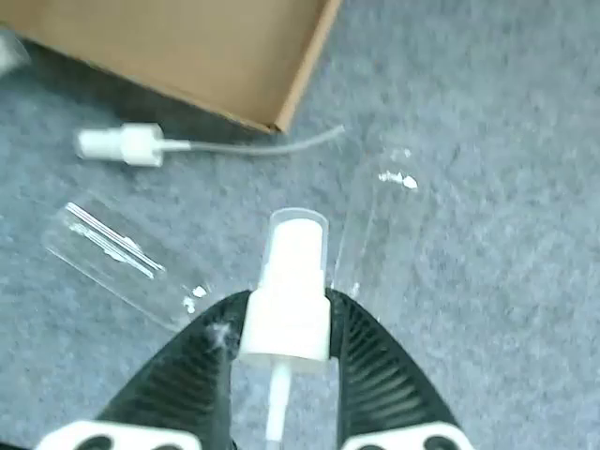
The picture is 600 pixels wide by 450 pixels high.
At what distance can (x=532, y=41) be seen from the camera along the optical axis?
254mm

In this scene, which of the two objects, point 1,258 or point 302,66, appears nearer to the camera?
point 302,66

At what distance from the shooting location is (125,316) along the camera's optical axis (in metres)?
0.26

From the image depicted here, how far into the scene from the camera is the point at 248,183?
249mm

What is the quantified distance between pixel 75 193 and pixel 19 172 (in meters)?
0.03

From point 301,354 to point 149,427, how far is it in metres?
0.04

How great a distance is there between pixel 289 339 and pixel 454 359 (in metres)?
0.21

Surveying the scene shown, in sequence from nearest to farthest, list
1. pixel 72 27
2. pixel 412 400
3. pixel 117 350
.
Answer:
pixel 412 400 < pixel 72 27 < pixel 117 350

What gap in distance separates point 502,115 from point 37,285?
0.29 meters

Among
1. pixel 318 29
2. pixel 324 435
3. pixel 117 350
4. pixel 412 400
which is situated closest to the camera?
pixel 412 400

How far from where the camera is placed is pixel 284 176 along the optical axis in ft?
0.82

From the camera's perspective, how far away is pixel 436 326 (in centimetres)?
27.5

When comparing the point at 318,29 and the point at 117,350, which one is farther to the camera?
the point at 117,350

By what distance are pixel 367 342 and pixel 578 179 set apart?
0.23m

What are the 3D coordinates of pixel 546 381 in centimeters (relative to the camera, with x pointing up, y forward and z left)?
(-10.6, 28.8, -16.0)

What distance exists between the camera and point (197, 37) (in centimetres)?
23.4

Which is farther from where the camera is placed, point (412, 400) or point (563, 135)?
point (563, 135)

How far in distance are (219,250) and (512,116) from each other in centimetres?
19.5

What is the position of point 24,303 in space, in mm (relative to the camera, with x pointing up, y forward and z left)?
(-46, 250, 169)

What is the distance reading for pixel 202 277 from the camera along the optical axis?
25.6 centimetres

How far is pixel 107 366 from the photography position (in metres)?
0.26

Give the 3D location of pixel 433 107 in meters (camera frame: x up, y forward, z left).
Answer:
(0.071, 0.253, -0.073)

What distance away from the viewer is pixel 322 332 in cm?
11.2
